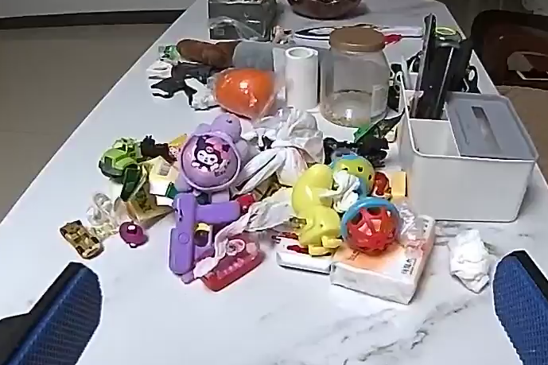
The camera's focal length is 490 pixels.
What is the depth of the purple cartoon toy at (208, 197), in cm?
61.0
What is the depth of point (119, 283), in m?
0.524
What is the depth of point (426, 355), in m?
0.444
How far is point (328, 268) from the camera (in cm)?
53.6
